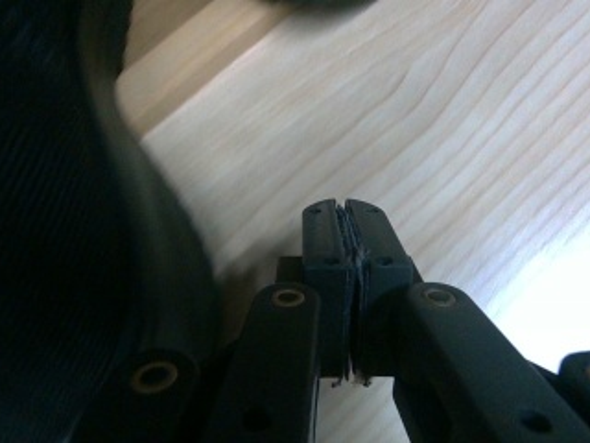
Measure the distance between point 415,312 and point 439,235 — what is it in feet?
0.224

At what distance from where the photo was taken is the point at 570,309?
12.0 cm

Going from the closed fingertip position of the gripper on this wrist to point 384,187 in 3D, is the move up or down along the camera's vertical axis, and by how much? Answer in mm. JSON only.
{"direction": "up", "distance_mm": 19}

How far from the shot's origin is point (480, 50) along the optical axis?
0.147 metres

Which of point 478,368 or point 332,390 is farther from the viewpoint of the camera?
point 332,390

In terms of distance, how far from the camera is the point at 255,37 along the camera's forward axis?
0.159 meters

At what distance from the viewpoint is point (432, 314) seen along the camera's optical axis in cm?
6.8

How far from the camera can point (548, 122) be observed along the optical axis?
0.448 feet

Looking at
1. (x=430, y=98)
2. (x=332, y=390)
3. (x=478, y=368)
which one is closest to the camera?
(x=478, y=368)

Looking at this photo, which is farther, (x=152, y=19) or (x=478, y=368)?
(x=152, y=19)

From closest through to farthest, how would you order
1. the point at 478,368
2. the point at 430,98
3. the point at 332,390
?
the point at 478,368, the point at 332,390, the point at 430,98

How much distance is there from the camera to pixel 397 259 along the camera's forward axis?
0.080 m

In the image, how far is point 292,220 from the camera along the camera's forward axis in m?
0.139

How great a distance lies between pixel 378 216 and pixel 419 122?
6.2 centimetres

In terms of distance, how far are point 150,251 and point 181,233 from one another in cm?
2.4

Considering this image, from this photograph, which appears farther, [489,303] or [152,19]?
[152,19]

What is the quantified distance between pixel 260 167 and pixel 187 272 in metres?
0.047

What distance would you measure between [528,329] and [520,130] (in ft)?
0.221

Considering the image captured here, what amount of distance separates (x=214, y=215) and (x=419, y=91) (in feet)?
0.286

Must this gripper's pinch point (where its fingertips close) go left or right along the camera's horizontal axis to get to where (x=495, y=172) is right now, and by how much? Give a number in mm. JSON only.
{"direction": "right", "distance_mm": 56}

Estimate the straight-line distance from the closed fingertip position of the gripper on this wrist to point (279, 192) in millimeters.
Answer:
38

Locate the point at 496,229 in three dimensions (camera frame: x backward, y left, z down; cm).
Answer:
(-12.9, -6.6, 0.3)

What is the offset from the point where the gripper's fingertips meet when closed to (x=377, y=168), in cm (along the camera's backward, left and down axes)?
(-2.7, -1.7, -2.6)

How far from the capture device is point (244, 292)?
0.441 ft

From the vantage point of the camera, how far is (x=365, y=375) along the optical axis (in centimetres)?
8.4

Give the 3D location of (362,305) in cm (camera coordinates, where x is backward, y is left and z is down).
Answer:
(-8.0, -1.3, 1.7)

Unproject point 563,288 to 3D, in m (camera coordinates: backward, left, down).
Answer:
(-0.122, -0.083, 0.021)
